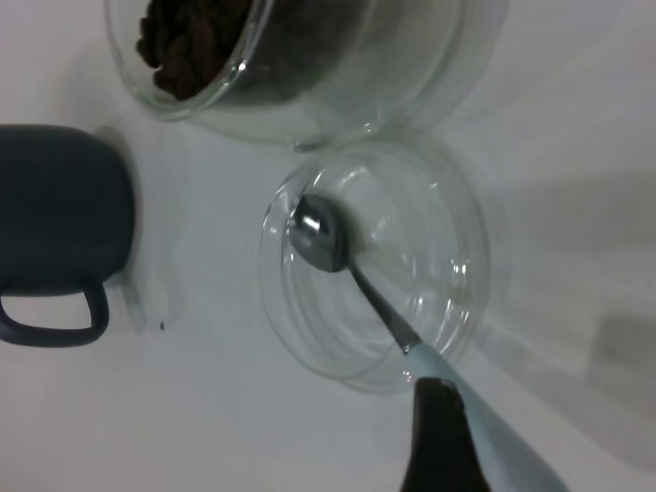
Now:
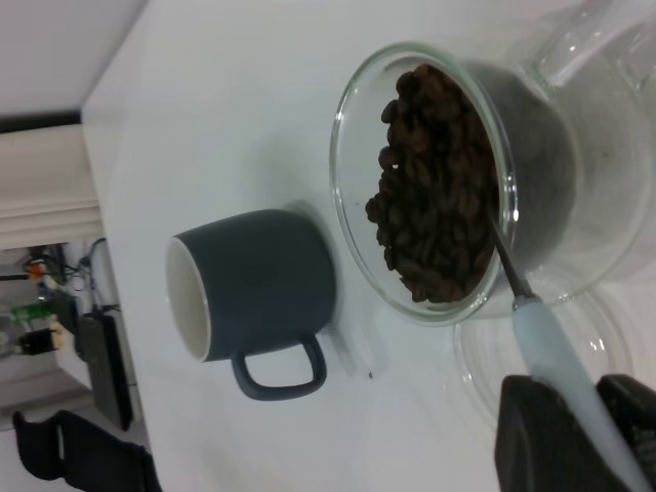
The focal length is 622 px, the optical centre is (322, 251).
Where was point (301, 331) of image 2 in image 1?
[81, 271]
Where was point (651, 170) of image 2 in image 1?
[467, 19]
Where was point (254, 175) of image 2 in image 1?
[56, 107]
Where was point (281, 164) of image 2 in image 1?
[87, 88]
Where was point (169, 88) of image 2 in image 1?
out of view
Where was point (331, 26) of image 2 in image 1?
out of view
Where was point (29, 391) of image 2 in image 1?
out of view
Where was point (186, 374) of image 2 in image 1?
out of view
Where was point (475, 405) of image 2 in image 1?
[271, 337]
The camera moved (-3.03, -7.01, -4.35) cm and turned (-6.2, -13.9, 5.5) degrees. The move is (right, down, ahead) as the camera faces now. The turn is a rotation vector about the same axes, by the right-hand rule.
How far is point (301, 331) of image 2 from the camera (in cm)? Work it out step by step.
In image 1: (81, 271)
Lens distortion: small
With the camera's turn undone = (81, 271) rotated by (6.2, 13.9, -5.5) degrees = (242, 219)
Disparity in y = 219 − 331 = -112 px
Pixels from centre = 219 − 251 = -32 px
Depth = (focal length × move down − pixels from centre × move ahead) / disparity = (622 × (-7.01) − (-32) × (-4.35)) / (-112) = (-4360.22 − 139.2) / (-112) = -4499.42 / (-112) = 40.2 cm
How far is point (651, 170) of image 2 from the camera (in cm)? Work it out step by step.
In image 1: (467, 19)
Lens distortion: small
With the camera's turn undone = (467, 19) rotated by (6.2, 13.9, -5.5) degrees = (621, -110)
Disparity in y = -110 − 170 = -280 px
Pixels from centre = -110 − 251 = -361 px
Depth = (focal length × move down − pixels from centre × move ahead) / disparity = (622 × (-7.01) − (-361) × (-4.35)) / (-280) = (-4360.22 − 1570.35) / (-280) = -5930.57 / (-280) = 21.2 cm
